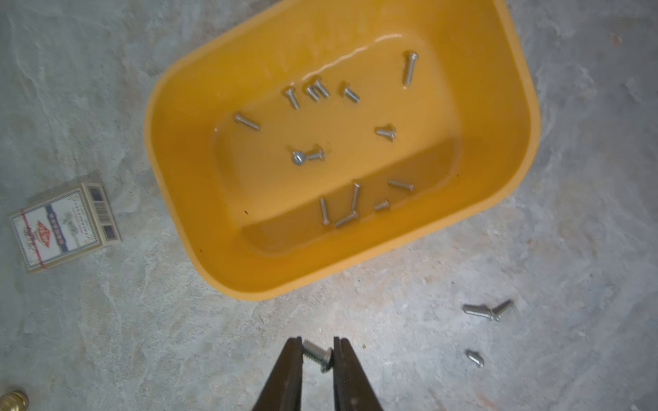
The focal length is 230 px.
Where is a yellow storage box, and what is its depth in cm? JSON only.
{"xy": [170, 199], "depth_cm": 15.8}
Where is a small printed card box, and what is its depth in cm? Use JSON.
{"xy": [64, 228], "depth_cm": 21.8}
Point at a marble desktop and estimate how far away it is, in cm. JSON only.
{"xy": [391, 320], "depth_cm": 21.7}
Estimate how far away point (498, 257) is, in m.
0.204
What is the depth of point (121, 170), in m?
0.229
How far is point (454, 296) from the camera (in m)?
0.210
